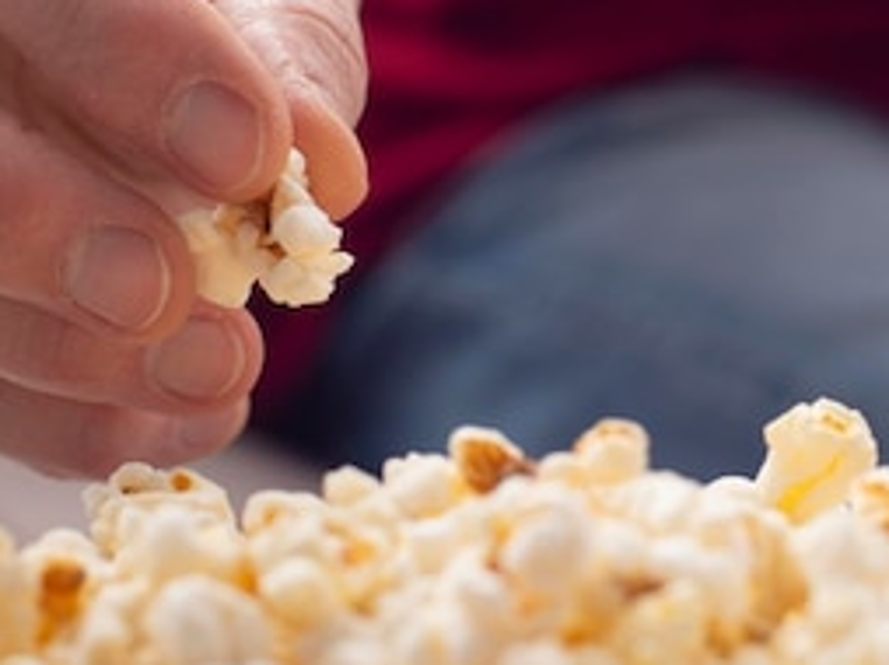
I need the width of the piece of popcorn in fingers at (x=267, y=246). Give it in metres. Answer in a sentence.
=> The estimated width of the piece of popcorn in fingers at (x=267, y=246) is 0.022m.
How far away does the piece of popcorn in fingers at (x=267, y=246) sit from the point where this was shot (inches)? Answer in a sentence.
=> Seen from the camera, the piece of popcorn in fingers at (x=267, y=246) lies at a depth of 23.7in.
